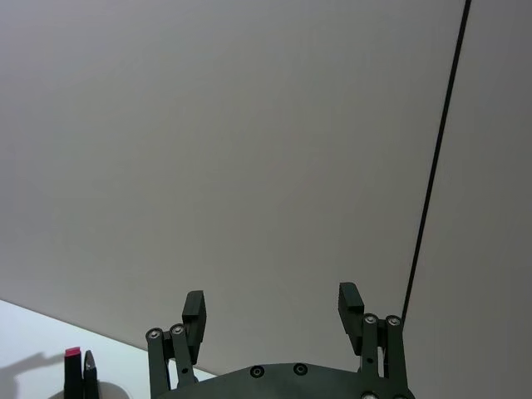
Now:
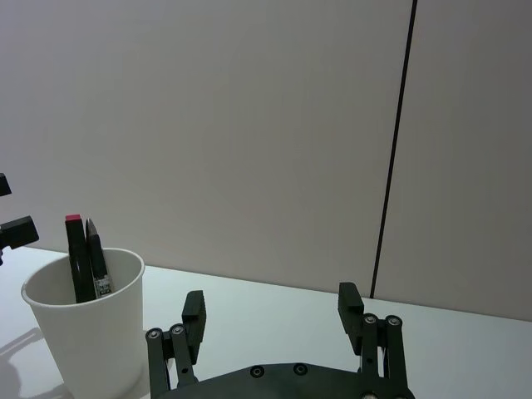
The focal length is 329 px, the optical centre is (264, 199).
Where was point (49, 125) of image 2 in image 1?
[74, 213]
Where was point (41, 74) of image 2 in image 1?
[71, 169]
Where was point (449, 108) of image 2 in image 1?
[475, 268]
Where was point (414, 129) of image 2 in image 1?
[435, 281]
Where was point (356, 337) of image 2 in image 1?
on the gripper
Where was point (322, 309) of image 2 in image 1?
out of view
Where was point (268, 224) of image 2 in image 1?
[275, 342]
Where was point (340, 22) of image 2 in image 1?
[359, 167]
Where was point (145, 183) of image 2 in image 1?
[158, 280]
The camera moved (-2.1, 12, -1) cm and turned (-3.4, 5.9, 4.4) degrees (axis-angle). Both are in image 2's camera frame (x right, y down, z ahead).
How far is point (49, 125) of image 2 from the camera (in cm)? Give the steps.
Same point in image 1: (74, 213)
Lens distortion: small
With the camera's turn undone = (74, 213) rotated by (3.4, -5.9, -4.4) degrees = (27, 211)
Parallax in y = 211 - 125 = 86 px
Pixels from centre = 211 - 199 = 12 px
Depth = (focal length · move down - pixels from centre · move ahead) / parallax = (329 · 12 - 12 · (-1)) / 86 = (3948 - (-12)) / 86 = 3960 / 86 = 46.0 cm
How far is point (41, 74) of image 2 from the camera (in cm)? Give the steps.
Same point in image 1: (71, 169)
Lens distortion: small
With the camera's turn undone = (71, 169) rotated by (3.4, -5.9, -4.4) degrees = (18, 164)
Parallax in y = 164 - 74 = 90 px
Pixels from centre = 164 - 199 = -35 px
Depth = (focal length · move down - pixels from centre · move ahead) / parallax = (329 · 12 - (-35) · (-1)) / 90 = (3948 - 35) / 90 = 3913 / 90 = 43.5 cm
